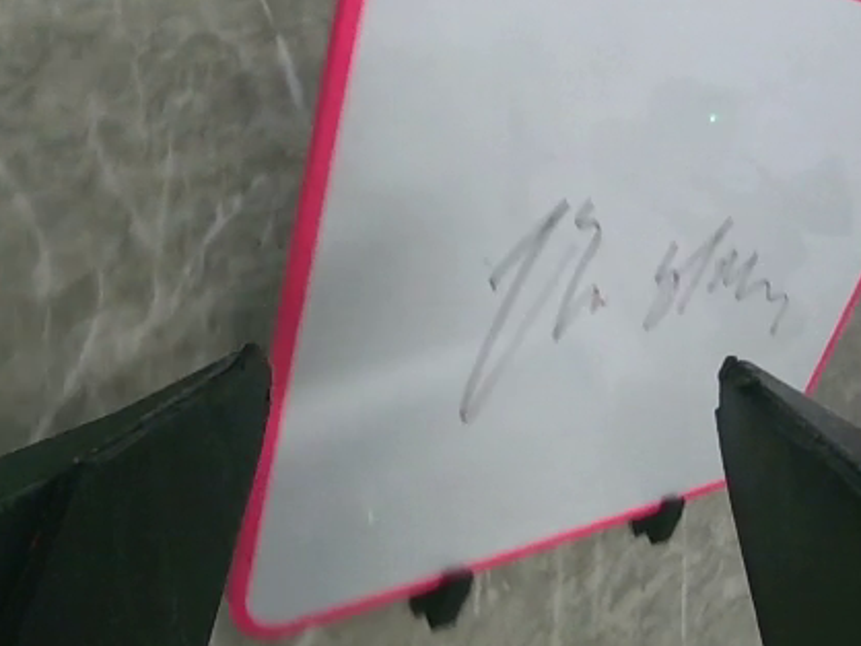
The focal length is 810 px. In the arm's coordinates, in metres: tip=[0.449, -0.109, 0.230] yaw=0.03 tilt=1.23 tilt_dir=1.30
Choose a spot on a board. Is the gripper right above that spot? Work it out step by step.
Board: at (618, 145)
Going straight down, the gripper lands at: (157, 422)
Offset right in the image ≈ 0.103 m
Offset up in the image ≈ 0.096 m
Image right, in the arm's axes = (cos(yaw), sin(yaw)) = (cos(0.03), sin(0.03)) = (1.000, 0.030)
Image up, in the arm's axes = (-sin(yaw), cos(yaw)) = (-0.030, 1.000)
Move = offset right * image right + offset up * image up = 0.103 * (1.000, 0.030) + 0.096 * (-0.030, 1.000) = (0.100, 0.099) m
Goal = tip + move = (0.449, -0.109) + (0.100, 0.099) = (0.549, -0.010) m
Length of the move = sqrt(0.100^2 + 0.099^2) = 0.141 m
Lined up (within 0.02 m)? 0.141 >= 0.02, so no
